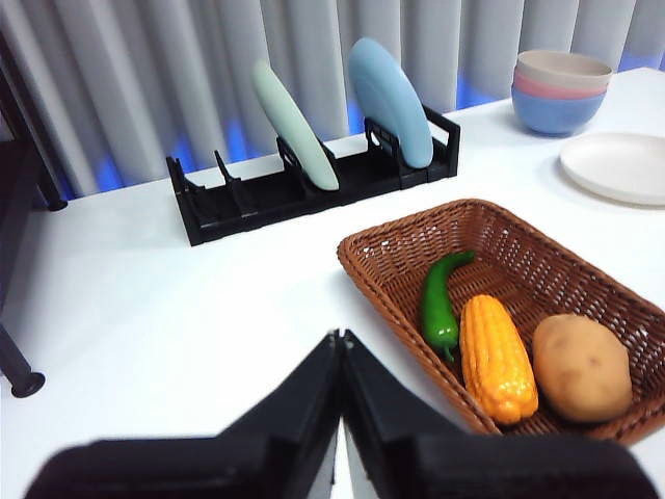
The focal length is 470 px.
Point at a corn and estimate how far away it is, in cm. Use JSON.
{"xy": [497, 371], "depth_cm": 35.5}
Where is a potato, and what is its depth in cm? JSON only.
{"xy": [580, 359], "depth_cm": 35.1}
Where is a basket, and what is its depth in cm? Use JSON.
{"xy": [521, 267], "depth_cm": 49.3}
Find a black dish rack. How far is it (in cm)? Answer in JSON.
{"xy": [230, 208], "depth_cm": 65.5}
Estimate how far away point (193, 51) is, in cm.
72.2
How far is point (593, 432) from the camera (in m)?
0.339
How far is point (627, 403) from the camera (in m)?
0.347
